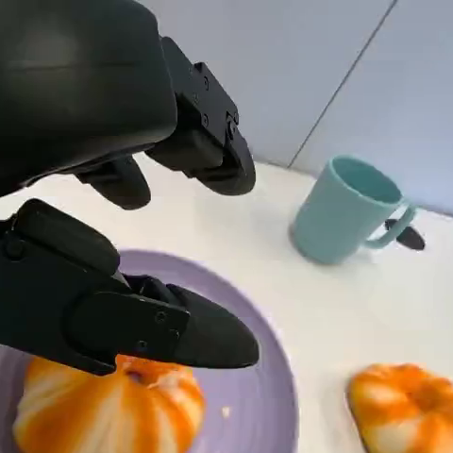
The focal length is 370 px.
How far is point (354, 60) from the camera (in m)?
0.412
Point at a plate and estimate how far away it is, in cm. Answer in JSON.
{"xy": [248, 415], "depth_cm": 25.7}
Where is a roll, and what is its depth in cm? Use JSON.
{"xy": [112, 409], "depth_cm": 19.4}
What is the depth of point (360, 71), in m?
0.420
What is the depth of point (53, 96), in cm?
6.1
